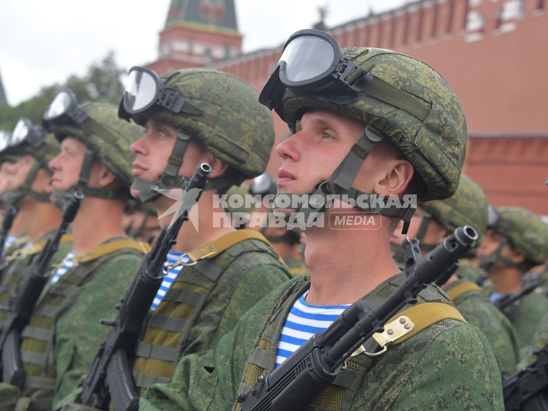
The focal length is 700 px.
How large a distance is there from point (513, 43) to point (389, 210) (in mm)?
21078

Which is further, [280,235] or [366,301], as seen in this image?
[280,235]

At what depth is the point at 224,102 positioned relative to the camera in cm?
418

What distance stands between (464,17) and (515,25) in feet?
7.04

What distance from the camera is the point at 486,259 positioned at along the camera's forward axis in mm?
8217

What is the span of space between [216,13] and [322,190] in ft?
180

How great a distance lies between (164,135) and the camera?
4146 millimetres

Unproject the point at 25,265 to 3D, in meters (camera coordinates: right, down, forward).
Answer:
(-2.16, 0.52, 6.12)

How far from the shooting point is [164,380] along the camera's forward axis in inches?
137

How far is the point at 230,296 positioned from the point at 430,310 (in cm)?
156

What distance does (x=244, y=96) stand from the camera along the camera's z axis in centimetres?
426

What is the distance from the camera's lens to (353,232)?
2.53m

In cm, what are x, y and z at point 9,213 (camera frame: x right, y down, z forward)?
(-224, 7, 597)

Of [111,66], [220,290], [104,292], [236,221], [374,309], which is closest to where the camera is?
[374,309]

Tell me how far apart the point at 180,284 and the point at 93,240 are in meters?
1.56

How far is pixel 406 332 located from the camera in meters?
2.13

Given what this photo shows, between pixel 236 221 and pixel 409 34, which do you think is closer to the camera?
pixel 236 221

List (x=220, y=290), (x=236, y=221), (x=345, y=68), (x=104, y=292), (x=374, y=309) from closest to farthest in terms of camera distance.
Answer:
(x=374, y=309) < (x=345, y=68) < (x=220, y=290) < (x=104, y=292) < (x=236, y=221)

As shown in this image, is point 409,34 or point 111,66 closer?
point 409,34

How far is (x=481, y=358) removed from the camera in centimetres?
209

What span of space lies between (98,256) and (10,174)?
273 centimetres

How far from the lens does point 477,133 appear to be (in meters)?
22.3

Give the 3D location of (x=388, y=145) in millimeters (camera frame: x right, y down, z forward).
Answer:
(416, -218, 2549)
